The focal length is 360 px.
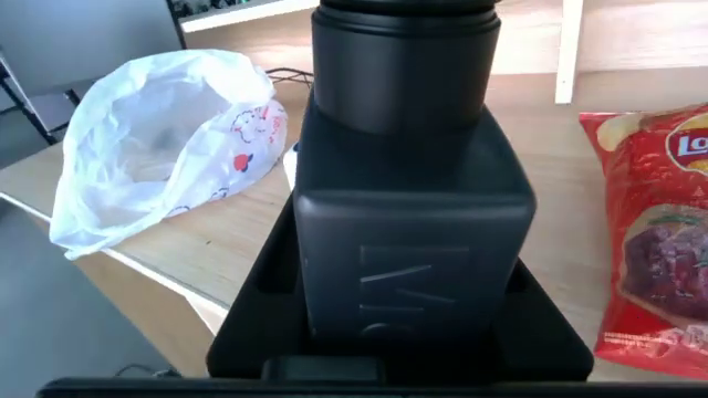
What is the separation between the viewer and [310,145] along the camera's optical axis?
0.204 feet

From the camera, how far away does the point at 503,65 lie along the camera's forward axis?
1.781ft

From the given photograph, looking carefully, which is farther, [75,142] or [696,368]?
[75,142]

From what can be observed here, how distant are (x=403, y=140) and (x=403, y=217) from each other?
0.02 meters

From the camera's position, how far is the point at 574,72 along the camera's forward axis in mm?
426

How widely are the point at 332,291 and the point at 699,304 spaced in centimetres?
20.1

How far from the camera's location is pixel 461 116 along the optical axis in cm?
6.4

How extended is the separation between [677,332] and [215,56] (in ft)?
1.97

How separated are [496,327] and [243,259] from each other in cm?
32.1

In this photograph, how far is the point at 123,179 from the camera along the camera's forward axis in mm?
547

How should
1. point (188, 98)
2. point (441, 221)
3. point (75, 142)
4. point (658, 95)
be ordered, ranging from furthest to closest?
point (188, 98) → point (75, 142) → point (658, 95) → point (441, 221)

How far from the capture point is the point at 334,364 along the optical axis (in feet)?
0.20

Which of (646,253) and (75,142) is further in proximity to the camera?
(75,142)

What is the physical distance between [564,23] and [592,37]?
93 millimetres

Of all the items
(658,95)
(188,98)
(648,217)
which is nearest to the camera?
(648,217)

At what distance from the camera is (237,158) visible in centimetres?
46.5

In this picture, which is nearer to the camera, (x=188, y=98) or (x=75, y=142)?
(x=75, y=142)

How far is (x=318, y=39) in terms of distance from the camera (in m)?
0.06

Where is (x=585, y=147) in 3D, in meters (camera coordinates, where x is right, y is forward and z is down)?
(0.236, 0.360, -0.054)

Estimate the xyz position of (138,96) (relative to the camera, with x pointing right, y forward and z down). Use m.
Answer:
(-0.325, 0.550, -0.160)

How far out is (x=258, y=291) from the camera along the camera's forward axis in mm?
79

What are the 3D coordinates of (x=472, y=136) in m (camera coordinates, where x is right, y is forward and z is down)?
(0.022, 0.065, -0.011)

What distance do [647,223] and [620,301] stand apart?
47 millimetres
